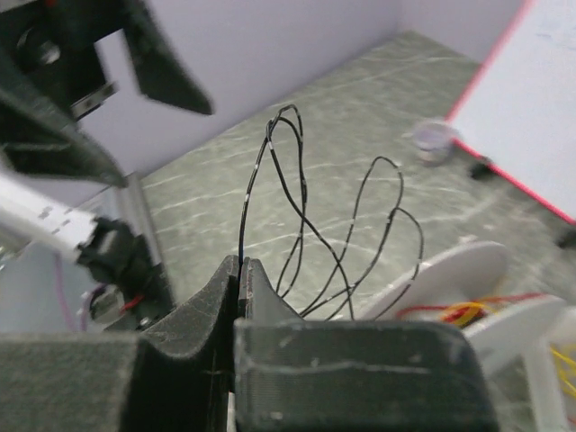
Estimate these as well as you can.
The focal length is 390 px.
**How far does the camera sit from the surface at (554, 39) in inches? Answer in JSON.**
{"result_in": 21.2}

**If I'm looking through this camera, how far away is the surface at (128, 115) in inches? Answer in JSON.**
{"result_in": 29.9}

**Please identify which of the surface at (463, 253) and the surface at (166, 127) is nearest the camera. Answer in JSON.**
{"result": "surface at (463, 253)"}

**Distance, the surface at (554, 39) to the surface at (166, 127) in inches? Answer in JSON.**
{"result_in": 26.5}

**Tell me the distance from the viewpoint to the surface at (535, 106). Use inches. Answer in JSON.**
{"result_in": 21.8}

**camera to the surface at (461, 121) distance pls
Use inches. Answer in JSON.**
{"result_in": 25.2}

